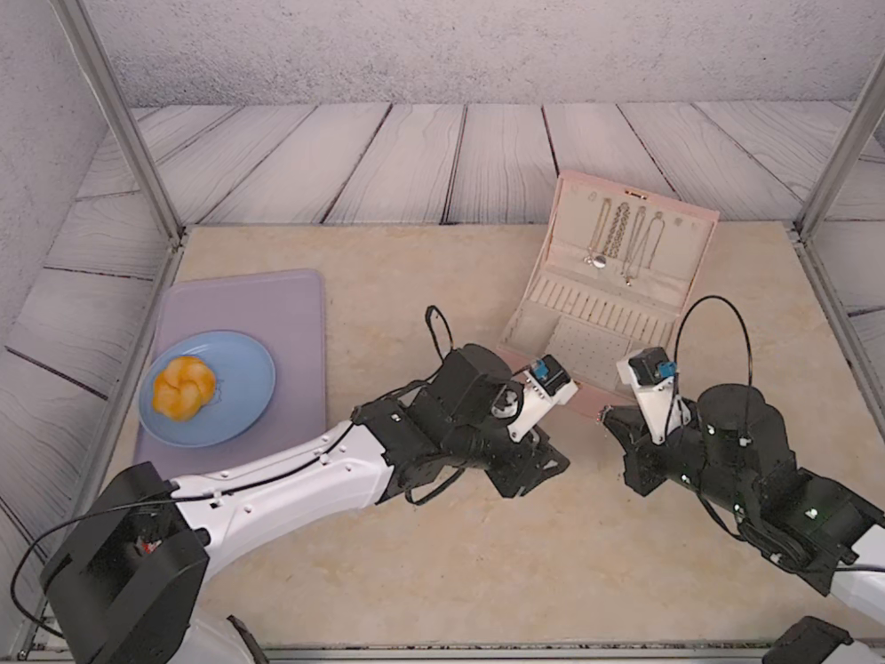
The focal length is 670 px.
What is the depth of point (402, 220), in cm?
126.3
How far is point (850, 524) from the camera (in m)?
0.544
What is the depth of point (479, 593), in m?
0.828
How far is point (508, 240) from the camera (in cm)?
121.6
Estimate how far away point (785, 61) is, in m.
1.019
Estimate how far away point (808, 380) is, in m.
1.027
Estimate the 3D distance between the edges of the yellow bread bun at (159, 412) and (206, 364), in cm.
9.2
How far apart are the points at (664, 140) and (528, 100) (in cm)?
25.2
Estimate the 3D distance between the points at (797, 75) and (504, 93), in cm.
45.4
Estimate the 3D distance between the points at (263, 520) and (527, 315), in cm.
61.1
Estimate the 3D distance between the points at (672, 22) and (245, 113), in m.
0.675
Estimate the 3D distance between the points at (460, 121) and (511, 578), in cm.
68.7
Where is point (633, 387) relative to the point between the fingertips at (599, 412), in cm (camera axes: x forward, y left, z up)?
-9.6, -1.4, 4.6
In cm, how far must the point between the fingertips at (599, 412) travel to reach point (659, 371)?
13.9
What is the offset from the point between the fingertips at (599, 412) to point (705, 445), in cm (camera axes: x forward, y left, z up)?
-16.5, -6.1, 0.4
